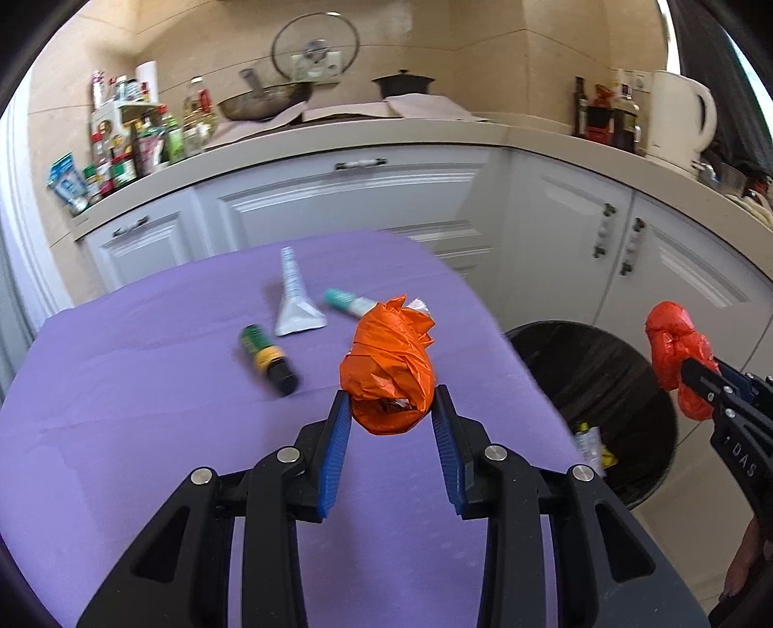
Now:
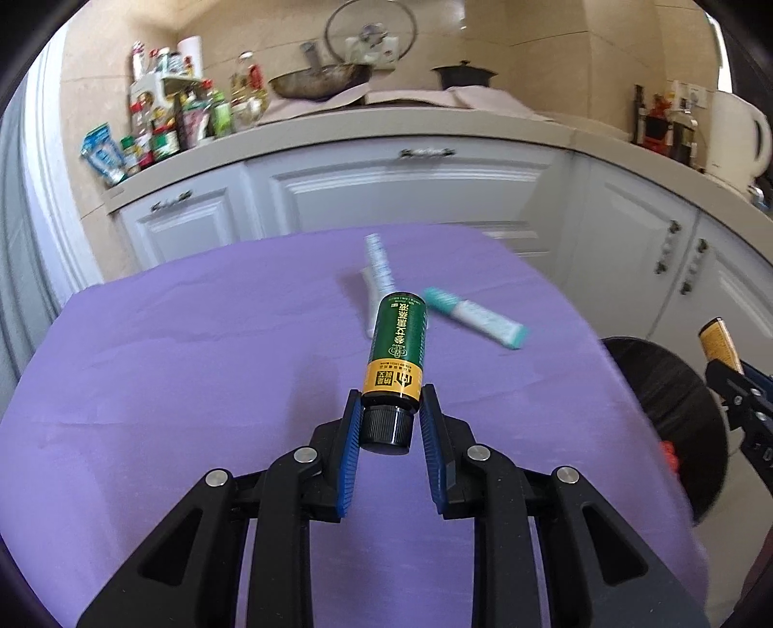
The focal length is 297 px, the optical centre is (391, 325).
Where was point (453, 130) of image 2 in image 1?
[386, 140]
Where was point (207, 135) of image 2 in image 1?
[161, 161]
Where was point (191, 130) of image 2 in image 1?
[146, 157]
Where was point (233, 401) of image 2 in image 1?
[174, 393]
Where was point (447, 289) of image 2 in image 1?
[348, 288]
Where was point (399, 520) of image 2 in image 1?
hidden
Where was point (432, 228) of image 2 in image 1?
[352, 236]
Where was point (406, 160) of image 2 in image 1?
[341, 173]
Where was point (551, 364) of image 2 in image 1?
[438, 347]
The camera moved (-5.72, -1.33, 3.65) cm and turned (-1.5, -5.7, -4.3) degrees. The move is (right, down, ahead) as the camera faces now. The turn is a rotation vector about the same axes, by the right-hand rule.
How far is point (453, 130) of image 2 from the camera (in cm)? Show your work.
Same point in image 1: (386, 140)
Lens distortion: too large to triangulate
Estimated depth ≈ 51.4 cm
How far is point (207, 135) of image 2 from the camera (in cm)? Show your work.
Same point in image 1: (161, 161)
Lens distortion: too large to triangulate
Estimated depth ≈ 59.4 cm
